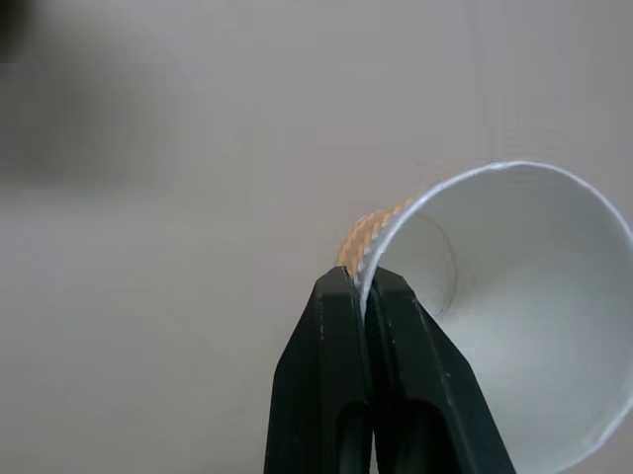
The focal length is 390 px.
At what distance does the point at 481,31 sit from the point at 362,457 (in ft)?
0.867

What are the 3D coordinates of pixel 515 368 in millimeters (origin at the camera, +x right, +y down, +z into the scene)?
(61, 39, 117)

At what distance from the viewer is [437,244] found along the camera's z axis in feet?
0.499

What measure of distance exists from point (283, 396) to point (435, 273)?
10.7 cm

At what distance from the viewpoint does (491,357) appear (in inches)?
5.02

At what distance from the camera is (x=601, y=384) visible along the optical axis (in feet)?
0.315

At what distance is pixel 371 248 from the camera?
0.281 ft

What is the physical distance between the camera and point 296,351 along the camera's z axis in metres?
0.067

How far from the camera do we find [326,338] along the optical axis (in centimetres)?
6.5

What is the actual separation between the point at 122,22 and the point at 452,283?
6.85 inches

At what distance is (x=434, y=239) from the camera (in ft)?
0.497

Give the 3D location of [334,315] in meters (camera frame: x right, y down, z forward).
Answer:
(0.004, 0.014, 0.070)

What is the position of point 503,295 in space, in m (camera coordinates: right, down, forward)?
(0.065, 0.019, 0.132)

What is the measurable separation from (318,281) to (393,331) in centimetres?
2.0

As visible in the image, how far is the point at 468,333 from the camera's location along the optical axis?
0.144 meters

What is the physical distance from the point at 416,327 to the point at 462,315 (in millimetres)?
92

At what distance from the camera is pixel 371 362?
0.068m
